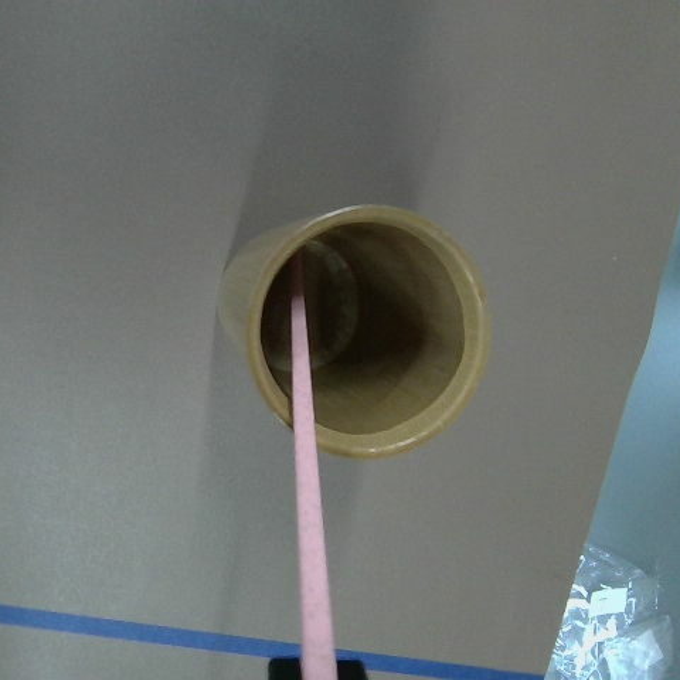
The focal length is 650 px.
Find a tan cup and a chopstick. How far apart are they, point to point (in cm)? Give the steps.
Tan cup: pixel (366, 329), depth ~ 31.2 cm
Chopstick: pixel (303, 466), depth ~ 17.6 cm
Offset across the image ~ 5.5 cm
Depth offset = 31.2 - 17.6 = 13.6 cm
Distance = sqrt(offset across the image**2 + depth offset**2) = sqrt(5.5**2 + 13.6**2) = 14.7 cm
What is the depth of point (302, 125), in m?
0.33
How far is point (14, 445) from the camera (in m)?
0.33
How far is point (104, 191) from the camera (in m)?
0.32
